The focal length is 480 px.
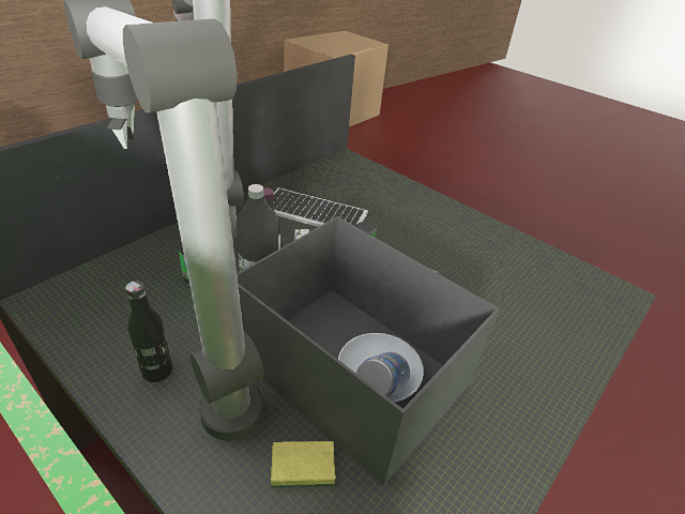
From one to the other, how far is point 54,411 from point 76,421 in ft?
0.33

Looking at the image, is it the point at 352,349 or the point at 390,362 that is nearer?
the point at 390,362

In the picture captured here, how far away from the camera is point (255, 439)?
875 mm

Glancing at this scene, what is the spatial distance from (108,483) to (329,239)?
1.05m

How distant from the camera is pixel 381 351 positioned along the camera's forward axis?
103.9 cm

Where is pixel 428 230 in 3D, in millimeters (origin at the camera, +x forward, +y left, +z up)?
(1431, -257, 78)

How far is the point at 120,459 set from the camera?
834 millimetres

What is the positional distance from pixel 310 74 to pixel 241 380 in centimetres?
104.5

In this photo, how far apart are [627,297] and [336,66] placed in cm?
110.1

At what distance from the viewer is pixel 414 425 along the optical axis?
0.79m

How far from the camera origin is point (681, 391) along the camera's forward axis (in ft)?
6.13

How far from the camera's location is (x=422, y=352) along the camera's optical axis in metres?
1.06

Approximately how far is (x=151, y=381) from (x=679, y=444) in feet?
5.82

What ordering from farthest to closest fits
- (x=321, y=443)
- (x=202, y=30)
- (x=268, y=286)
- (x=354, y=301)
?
(x=354, y=301)
(x=268, y=286)
(x=321, y=443)
(x=202, y=30)

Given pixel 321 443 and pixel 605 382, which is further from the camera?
pixel 605 382

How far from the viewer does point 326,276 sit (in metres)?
1.15

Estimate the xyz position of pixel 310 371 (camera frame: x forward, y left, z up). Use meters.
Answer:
(0.822, 0.054, -0.195)

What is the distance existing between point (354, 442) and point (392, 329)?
0.33 metres

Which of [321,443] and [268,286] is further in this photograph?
[268,286]

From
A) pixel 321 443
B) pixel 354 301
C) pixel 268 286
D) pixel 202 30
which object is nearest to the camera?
pixel 202 30

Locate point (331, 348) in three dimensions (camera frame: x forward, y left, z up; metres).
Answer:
(1.050, 0.025, -0.200)

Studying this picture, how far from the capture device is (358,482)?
2.717ft

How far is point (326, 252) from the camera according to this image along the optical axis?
3.587 feet
